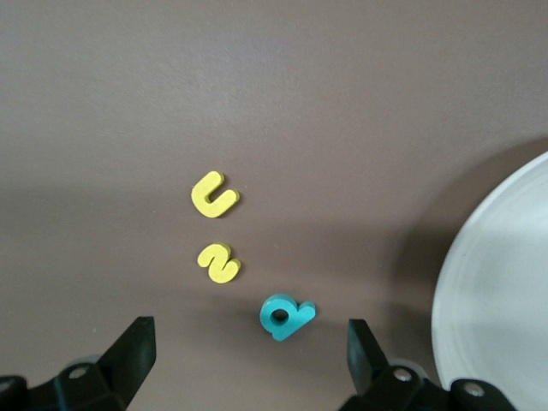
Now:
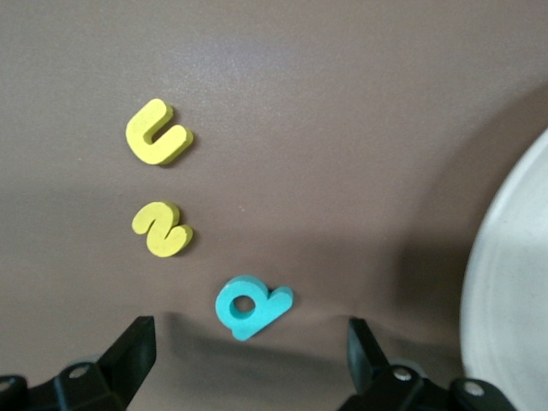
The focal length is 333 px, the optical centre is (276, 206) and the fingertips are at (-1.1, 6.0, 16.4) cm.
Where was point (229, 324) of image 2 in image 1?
[270, 329]
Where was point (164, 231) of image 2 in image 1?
[221, 265]
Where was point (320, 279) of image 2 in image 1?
[334, 296]
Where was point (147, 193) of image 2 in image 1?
[208, 237]
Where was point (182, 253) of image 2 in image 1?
[234, 280]
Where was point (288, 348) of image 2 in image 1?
[313, 346]
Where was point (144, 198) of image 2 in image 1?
[205, 241]
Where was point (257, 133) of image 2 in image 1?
[287, 189]
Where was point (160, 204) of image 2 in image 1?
[218, 245]
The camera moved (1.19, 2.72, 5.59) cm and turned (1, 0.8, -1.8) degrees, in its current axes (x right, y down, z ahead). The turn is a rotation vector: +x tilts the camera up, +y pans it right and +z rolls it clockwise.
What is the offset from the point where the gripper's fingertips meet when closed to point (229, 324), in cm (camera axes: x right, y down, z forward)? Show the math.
Match in image 1: (270, 329)
Lens distortion: small
Without the rotation = (270, 329) rotated by (-1, -0.8, 1.8) degrees = (261, 335)
Disparity in x = 261 − 229 = 32 px
Pixels from centre = 261 − 276 = -15 px
Depth = (focal length × move right − pixels from centre × move ahead) / disparity = (333 × 1.19 − (-15) × 5.59) / 32 = (396.27 − (-83.85)) / 32 = 480.12 / 32 = 15.0 cm
Right of the camera = (x − centre x) × depth / focal length = (229 − 276) × 15.0 / 333 = -2.1 cm
Down from the camera = (y − centre y) × depth / focal length = (324 − 206) × 15.0 / 333 = 5.3 cm
From the fingertips = (right, down, depth) − fingertips = (-2.1, 5.3, 15.0) − (-1.1, 6.0, 16.4) = (-1.0, -0.7, -1.4) cm
Is that point where the fingertips would close? yes
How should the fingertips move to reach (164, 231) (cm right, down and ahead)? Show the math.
Match in image 1: (221, 265)
Lens distortion: small
Without the rotation = (221, 265) rotated by (-1, -0.8, 1.8) degrees = (214, 269)
Disparity in x = 214 − 164 = 50 px
Pixels from centre = 214 − 276 = -62 px
Depth = (focal length × move right − pixels from centre × move ahead) / disparity = (333 × 1.19 − (-62) × 5.59) / 50 = (396.27 − (-346.58)) / 50 = 742.85 / 50 = 14.9 cm
Right of the camera = (x − centre x) × depth / focal length = (164 − 276) × 14.9 / 333 = -5.0 cm
Down from the camera = (y − centre y) × depth / focal length = (231 − 206) × 14.9 / 333 = 1.1 cm
From the fingertips = (right, down, depth) − fingertips = (-5.0, 1.1, 14.9) − (-1.1, 6.0, 16.4) = (-3.9, -4.9, -1.5) cm
Is that point where the fingertips would close? no
